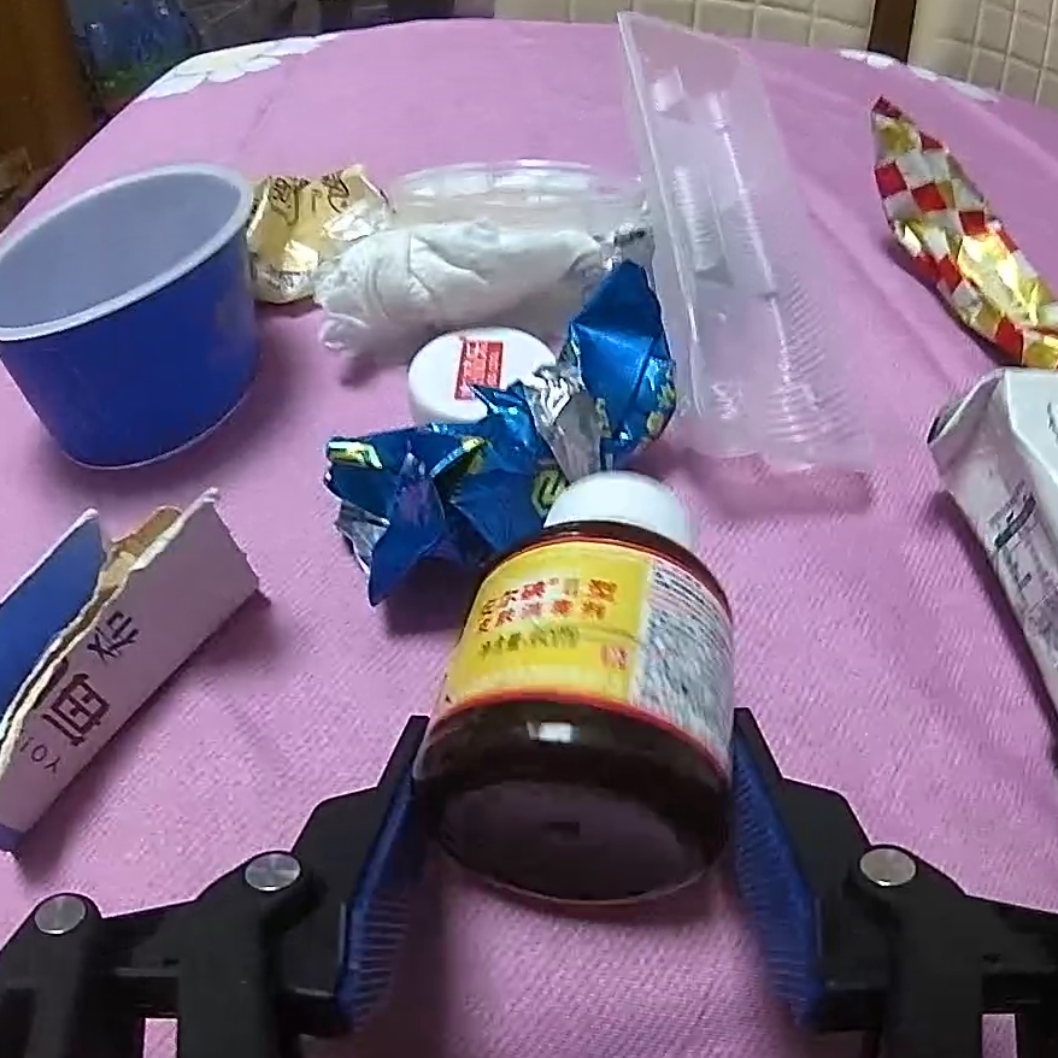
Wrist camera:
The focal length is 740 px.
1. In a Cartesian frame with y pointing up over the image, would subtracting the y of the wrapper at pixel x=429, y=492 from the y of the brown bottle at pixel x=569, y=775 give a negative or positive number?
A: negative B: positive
A
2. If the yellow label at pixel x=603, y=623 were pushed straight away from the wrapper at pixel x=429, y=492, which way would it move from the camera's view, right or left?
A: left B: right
B
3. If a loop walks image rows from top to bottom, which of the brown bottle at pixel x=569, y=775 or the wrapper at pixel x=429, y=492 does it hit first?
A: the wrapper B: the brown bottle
A
